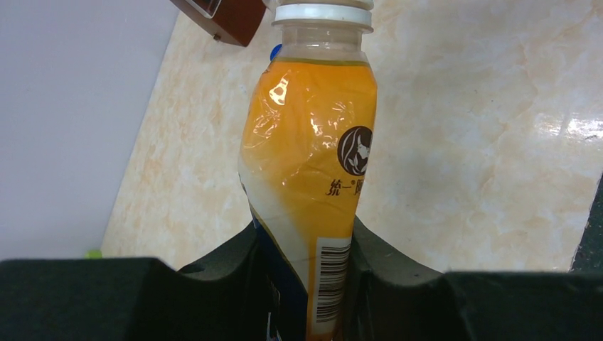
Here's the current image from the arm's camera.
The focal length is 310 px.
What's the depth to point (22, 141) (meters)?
0.510
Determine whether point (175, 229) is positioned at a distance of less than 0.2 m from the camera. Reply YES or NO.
NO
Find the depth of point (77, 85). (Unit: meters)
0.548
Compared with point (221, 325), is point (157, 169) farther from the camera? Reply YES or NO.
YES
